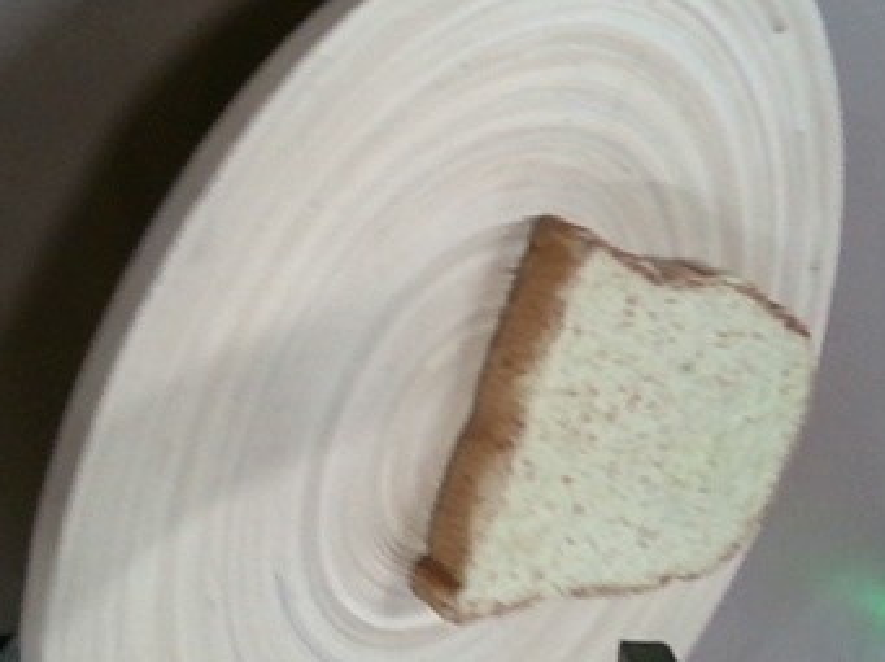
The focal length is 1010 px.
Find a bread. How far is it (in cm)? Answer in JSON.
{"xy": [637, 419], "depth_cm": 30.8}
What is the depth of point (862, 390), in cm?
57.1
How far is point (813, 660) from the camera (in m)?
0.678
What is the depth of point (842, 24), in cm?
40.7
